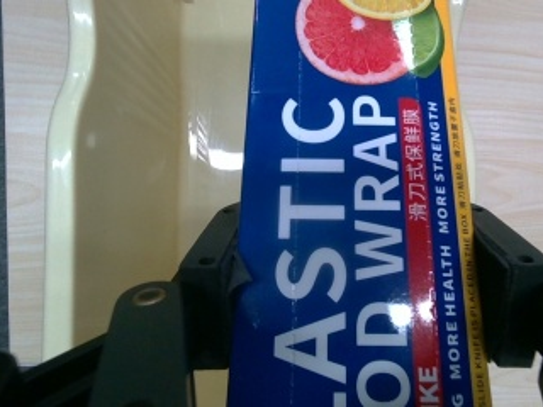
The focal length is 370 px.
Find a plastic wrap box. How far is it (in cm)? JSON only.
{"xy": [348, 221], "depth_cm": 8.4}
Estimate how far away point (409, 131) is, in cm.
9.1
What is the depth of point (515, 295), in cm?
7.3
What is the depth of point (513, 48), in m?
0.34
